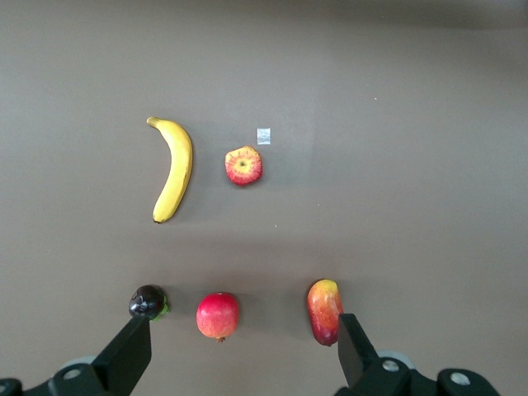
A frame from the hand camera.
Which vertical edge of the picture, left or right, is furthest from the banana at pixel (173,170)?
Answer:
Right
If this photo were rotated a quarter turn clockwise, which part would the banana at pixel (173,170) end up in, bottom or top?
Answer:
Top
